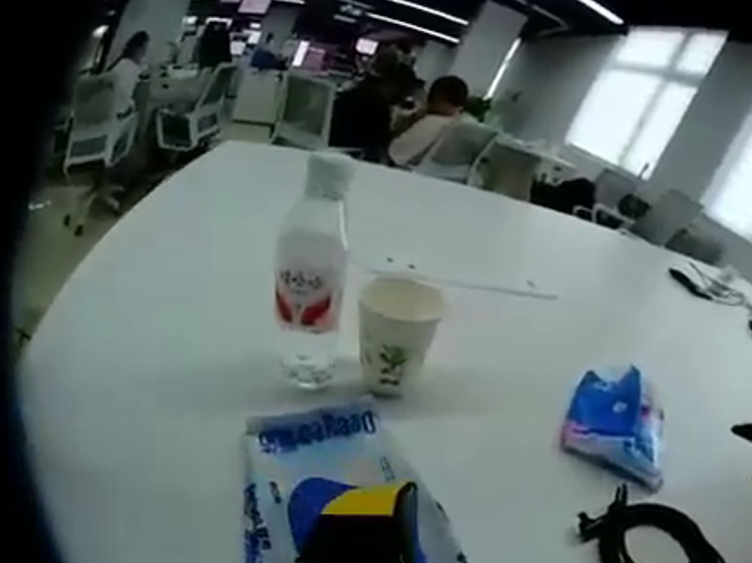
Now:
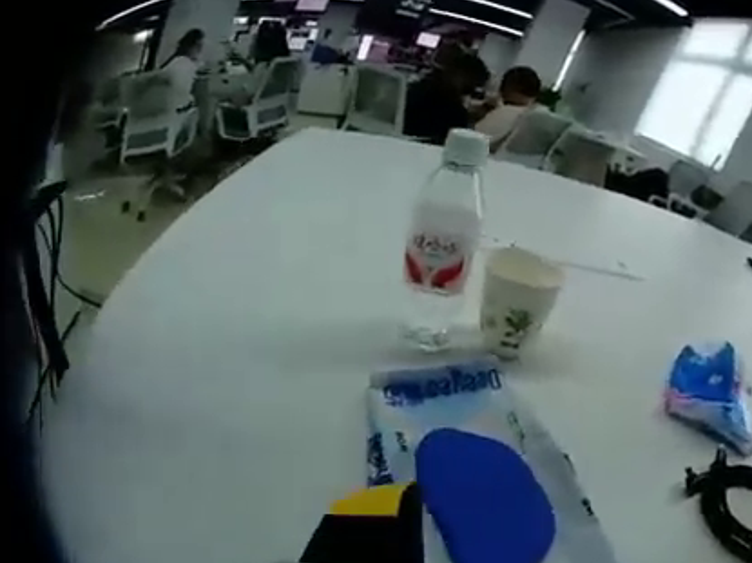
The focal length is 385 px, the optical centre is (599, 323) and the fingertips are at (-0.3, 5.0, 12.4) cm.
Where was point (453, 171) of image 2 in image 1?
[319, 200]
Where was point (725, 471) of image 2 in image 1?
[626, 512]
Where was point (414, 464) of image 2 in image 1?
[286, 516]
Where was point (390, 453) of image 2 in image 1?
[264, 505]
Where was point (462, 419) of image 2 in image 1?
[335, 466]
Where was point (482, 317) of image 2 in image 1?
[362, 351]
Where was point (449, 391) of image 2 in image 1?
[322, 437]
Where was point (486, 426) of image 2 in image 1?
[358, 474]
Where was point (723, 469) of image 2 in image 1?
[623, 510]
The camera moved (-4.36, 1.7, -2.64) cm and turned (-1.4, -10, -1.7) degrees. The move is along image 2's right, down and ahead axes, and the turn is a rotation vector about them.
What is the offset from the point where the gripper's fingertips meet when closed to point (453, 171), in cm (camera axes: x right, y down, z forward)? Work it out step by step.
Same point in image 1: (319, 200)
Lens distortion: too large to triangulate
Depth ~ 23.3 cm
Right of the camera ~ -9.9 cm
Down from the camera ~ -10.4 cm
Offset = (right, down, depth) - fingertips = (-9.9, -10.4, 23.3) - (-0.3, 5.0, 12.4) = (-9.6, -15.4, 10.9) cm
Would the fingertips close on that exact spot? no
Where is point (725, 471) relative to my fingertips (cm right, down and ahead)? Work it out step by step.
Same point in image 1: (626, 512)
Lens distortion: too large to triangulate
Depth ~ 30.0 cm
Right of the camera ~ 10.8 cm
Down from the camera ~ 12.7 cm
Offset = (right, down, depth) - fingertips = (10.8, 12.7, 30.0) - (-0.3, 5.0, 12.4) = (11.1, 7.7, 17.6) cm
Would the fingertips close on that exact spot? no
